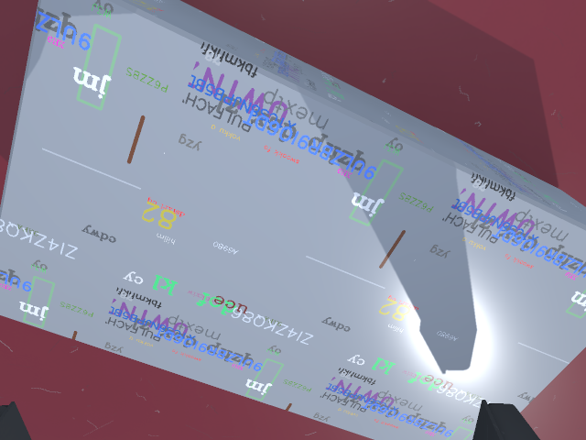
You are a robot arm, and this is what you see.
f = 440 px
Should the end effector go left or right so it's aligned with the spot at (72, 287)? Left for the spot at (72, 287).
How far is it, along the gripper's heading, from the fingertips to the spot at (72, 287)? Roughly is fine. 0.01m ahead.
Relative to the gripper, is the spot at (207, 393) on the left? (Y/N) Y
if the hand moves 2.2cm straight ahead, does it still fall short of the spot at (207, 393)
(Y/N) Y
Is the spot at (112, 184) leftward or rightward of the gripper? Hmm, left.
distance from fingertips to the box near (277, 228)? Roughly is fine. About 0.04m from the box near (277, 228).
